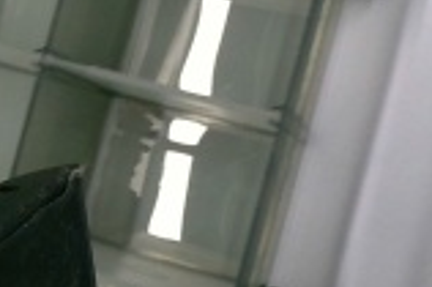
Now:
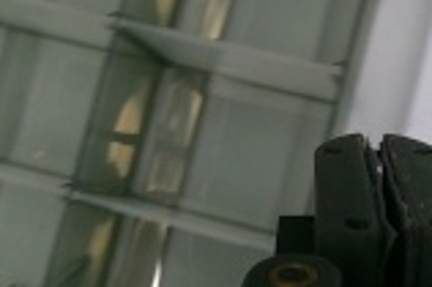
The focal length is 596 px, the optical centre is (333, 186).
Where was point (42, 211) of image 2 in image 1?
out of view
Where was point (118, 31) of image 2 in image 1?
[47, 68]
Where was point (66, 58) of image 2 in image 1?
[13, 86]
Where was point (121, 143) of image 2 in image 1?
hidden
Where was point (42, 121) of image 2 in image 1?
out of view
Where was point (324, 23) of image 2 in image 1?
[281, 50]
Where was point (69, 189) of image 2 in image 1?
out of view
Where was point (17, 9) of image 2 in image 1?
out of view
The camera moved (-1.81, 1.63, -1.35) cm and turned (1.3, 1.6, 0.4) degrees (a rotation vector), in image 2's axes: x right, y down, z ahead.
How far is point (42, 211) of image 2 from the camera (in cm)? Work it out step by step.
Same point in image 1: out of view, so can't triangulate
Depth ≈ 20.2 cm
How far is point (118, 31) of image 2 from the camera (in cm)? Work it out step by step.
Same point in image 1: (47, 68)
Lens distortion: small
Without the rotation = (47, 68) rotated by (-1.3, -1.6, -0.4) degrees = (27, 83)
Shift in x = 27 - 118 = -91 px
Pixels from centre = 27 - 333 = -306 px
Depth = (focal length * move right - pixels from centre * move ahead) / shift = (596 * (-1.81) - (-306) * (-1.35)) / (-91) = (-1078.76 - 413.1) / (-91) = -1491.86 / (-91) = 16.4 cm
